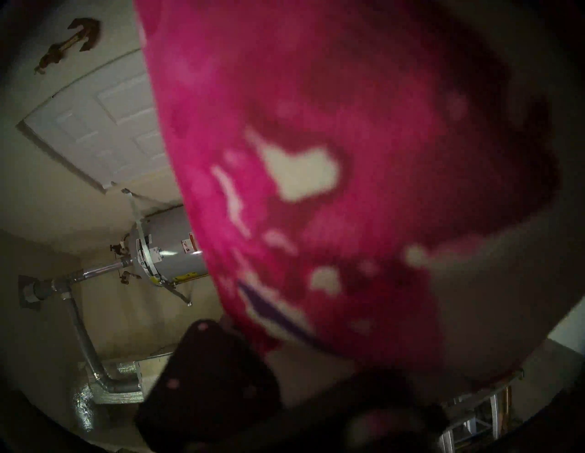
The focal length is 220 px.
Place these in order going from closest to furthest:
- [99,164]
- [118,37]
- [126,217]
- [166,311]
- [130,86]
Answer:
1. [118,37]
2. [130,86]
3. [99,164]
4. [126,217]
5. [166,311]

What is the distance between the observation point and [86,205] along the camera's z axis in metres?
1.452

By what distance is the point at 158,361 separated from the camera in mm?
1277

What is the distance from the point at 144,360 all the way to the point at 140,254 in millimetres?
760

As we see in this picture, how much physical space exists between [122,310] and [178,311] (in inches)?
24.27

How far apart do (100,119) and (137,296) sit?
172.8cm

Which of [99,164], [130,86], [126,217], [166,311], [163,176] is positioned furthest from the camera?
[166,311]

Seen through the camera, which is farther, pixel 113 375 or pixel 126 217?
pixel 126 217

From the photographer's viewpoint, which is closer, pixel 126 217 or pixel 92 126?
pixel 92 126

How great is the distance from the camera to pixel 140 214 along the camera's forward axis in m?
1.631

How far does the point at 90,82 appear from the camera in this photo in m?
0.751

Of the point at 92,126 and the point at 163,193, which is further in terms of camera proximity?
the point at 163,193

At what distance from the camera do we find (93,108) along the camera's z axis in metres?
0.880

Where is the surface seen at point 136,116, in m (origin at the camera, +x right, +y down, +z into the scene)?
(-0.809, -0.571, 1.042)

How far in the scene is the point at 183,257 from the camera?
1646 mm

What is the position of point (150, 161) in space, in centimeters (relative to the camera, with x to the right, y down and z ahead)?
(-91.8, -41.8, 135.7)

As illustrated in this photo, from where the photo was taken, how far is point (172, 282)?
177.3 centimetres

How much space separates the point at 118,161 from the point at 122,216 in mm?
661

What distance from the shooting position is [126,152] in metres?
1.220

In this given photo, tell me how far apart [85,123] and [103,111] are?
0.425 ft

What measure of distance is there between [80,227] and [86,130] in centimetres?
112.5

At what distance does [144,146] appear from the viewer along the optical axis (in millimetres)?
1243

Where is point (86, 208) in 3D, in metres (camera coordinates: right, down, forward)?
(-1.572, -0.127, 1.477)
